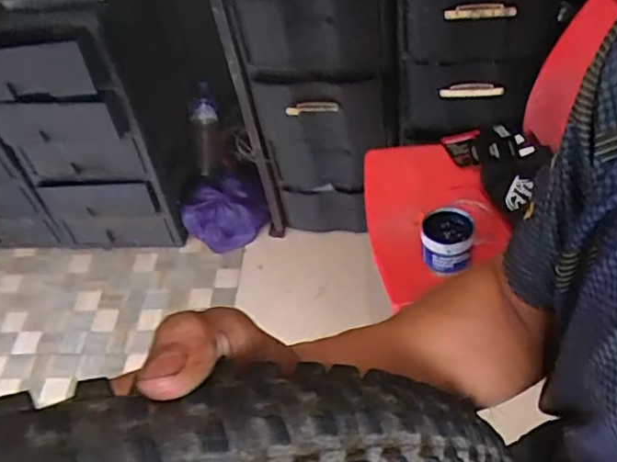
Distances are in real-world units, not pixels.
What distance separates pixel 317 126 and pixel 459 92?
34.0 cm

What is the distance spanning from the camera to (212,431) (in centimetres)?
21.5

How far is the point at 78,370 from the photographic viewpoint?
1.651 meters

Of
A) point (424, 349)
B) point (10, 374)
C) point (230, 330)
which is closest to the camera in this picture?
point (230, 330)

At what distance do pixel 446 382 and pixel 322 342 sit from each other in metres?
0.087

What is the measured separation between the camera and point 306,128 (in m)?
1.429

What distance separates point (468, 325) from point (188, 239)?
151.0 cm

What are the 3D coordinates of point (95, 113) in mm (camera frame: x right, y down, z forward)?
(-496, -276, 1439)

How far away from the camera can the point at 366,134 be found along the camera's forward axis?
1482mm

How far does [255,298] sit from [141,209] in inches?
16.11

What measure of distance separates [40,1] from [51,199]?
60.8 cm

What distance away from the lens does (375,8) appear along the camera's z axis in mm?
1191

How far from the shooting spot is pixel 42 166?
5.334 feet

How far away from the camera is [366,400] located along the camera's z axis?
0.868 ft

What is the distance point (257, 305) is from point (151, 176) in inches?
17.59

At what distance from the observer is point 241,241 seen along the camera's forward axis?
1820mm

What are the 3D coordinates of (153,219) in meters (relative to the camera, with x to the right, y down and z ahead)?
(-0.439, -0.033, 1.756)

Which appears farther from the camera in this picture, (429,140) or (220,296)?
(220,296)

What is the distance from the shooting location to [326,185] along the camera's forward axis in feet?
5.323

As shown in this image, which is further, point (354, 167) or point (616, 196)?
point (354, 167)

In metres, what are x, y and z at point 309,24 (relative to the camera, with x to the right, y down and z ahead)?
(0.002, -0.430, 1.239)

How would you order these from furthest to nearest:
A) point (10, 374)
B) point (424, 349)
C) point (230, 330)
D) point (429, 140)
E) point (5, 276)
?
point (5, 276)
point (10, 374)
point (429, 140)
point (424, 349)
point (230, 330)

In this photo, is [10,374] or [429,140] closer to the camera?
[429,140]
